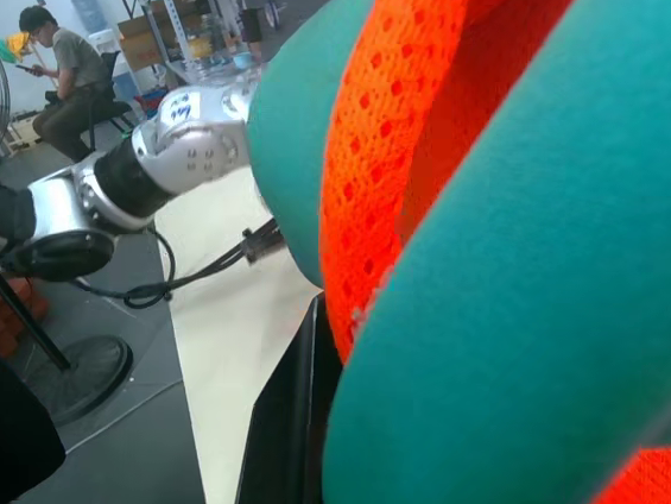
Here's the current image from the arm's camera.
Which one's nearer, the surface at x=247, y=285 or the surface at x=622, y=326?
The surface at x=622, y=326
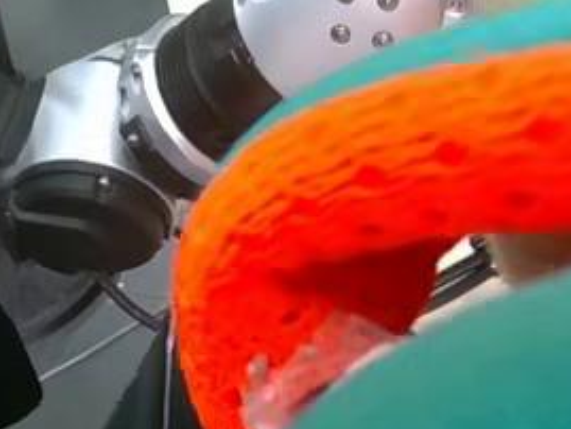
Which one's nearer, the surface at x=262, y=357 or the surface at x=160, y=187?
The surface at x=262, y=357
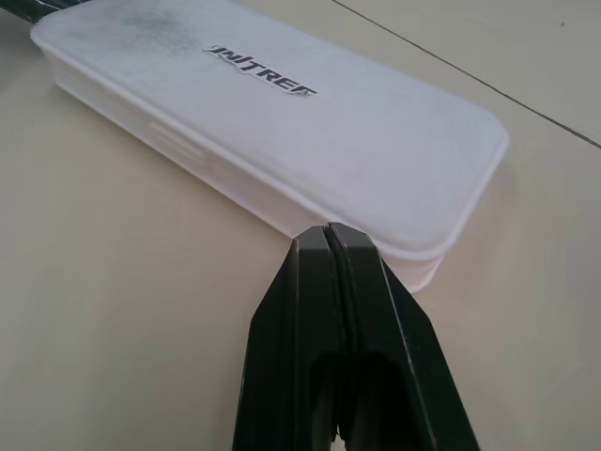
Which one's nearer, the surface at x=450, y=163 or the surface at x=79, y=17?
The surface at x=450, y=163
